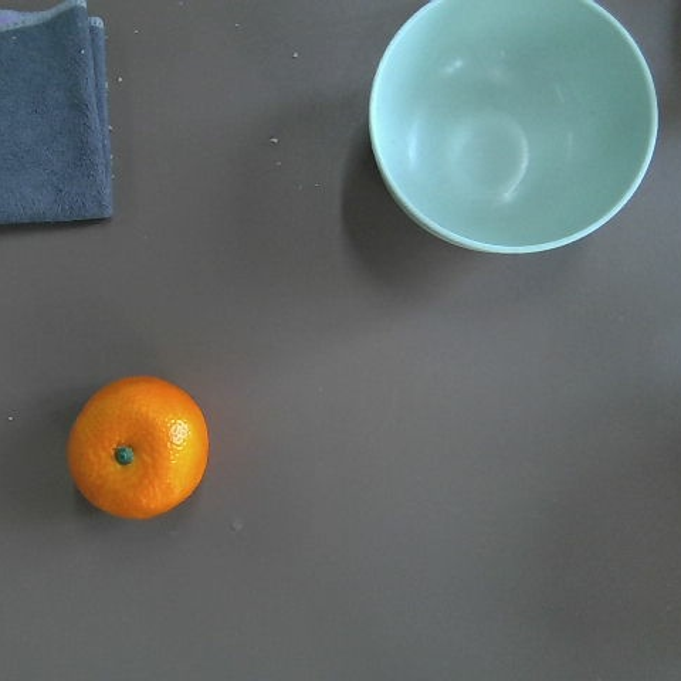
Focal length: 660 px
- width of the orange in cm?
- 6.9 cm
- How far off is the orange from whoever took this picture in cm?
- 31.7 cm
